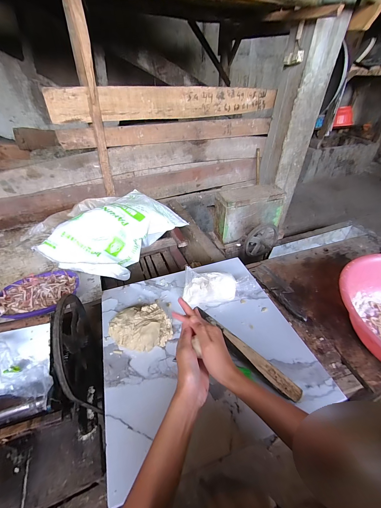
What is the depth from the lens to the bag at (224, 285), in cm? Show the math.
Edge pixels: (184, 287), (266, 297)
Real size across the line of sight ≈ 25.0 cm
Apparent size = √((266 − 184)² + (297 − 287)²) = 83 px
Focal length ≈ 220 px
Distance from the camera = focal length × real size / apparent size = 220 × 25.0 / 83 = 66.3 cm
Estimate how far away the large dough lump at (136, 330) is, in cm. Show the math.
Edge pixels: (108, 329), (173, 329)
Real size across the line of sight ≈ 17.1 cm
Apparent size = 173 − 108 = 65 px
Distance from the camera = focal length × real size / apparent size = 220 × 17.1 / 65 = 57.9 cm
